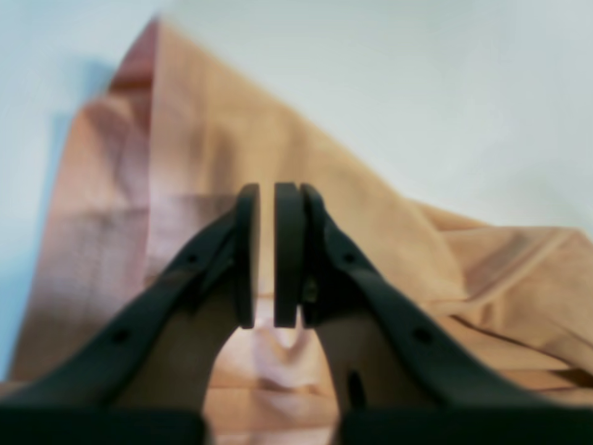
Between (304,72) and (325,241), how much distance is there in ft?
0.39

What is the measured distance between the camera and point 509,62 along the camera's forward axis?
0.756ft

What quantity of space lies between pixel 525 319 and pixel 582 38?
0.23 m

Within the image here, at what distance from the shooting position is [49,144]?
130mm

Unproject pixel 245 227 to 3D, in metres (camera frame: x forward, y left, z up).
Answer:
(0.094, 0.015, -0.001)

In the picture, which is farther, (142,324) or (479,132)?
(479,132)

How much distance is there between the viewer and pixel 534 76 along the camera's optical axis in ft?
0.78

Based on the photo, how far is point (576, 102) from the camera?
0.817 ft

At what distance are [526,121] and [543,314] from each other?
0.12m

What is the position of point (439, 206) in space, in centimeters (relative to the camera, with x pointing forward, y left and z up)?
(19.1, -7.8, 0.9)

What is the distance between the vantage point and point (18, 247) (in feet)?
0.40

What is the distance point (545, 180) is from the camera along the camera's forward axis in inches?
8.82

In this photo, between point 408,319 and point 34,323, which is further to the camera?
point 34,323

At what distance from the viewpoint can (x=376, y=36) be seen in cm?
19.6

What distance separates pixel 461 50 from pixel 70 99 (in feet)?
0.72

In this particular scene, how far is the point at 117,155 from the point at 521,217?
223 mm

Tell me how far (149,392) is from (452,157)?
0.642ft

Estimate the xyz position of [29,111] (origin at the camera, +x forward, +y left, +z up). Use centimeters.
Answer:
(12.9, 10.8, 4.5)

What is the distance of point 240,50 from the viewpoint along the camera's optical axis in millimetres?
165

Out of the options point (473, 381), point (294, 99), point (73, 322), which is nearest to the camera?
point (473, 381)

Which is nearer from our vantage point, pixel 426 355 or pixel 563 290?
pixel 426 355

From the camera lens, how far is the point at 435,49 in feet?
0.69

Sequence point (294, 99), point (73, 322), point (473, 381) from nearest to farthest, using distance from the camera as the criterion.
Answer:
point (473, 381) < point (73, 322) < point (294, 99)
